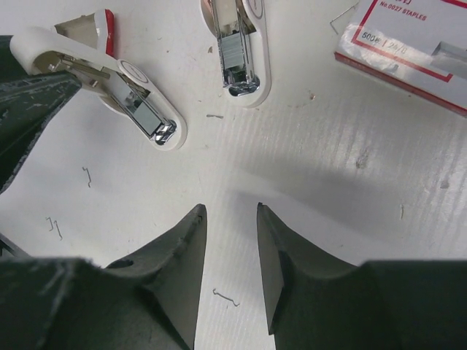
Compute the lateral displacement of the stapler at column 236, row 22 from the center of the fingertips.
About 0.2 cm right, I think.

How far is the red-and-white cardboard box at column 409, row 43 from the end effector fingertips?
Something like 10.9 cm.

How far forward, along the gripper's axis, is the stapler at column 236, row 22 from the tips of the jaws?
7.5 cm more.

